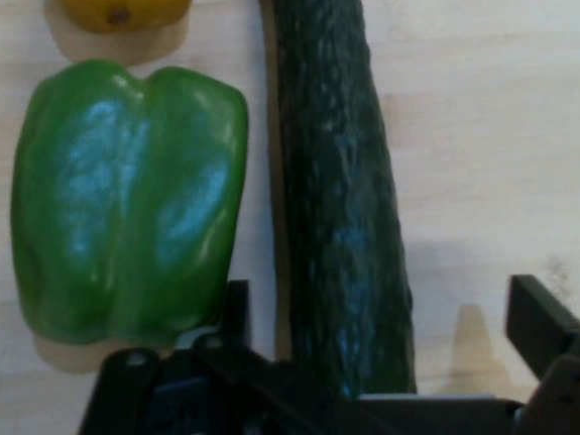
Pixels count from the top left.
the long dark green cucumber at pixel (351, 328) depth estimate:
17.6 centimeters.
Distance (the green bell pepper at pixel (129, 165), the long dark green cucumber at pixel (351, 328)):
7.8 centimeters.
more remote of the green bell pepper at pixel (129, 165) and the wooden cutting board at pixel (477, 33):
The wooden cutting board.
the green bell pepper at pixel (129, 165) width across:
5.7 centimeters.
